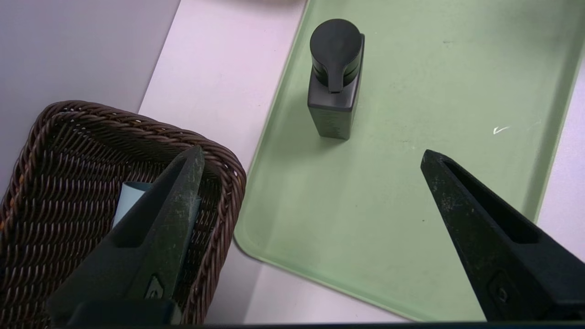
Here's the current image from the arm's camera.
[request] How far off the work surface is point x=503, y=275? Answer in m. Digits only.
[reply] 0.220
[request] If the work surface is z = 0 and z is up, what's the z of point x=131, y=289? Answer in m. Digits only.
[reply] 0.251
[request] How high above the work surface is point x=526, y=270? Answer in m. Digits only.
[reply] 0.228
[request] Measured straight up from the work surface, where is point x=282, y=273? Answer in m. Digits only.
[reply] 0.000
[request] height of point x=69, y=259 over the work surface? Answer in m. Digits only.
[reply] 0.045
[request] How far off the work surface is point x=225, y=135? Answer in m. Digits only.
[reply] 0.000
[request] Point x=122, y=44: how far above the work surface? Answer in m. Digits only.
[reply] 0.059
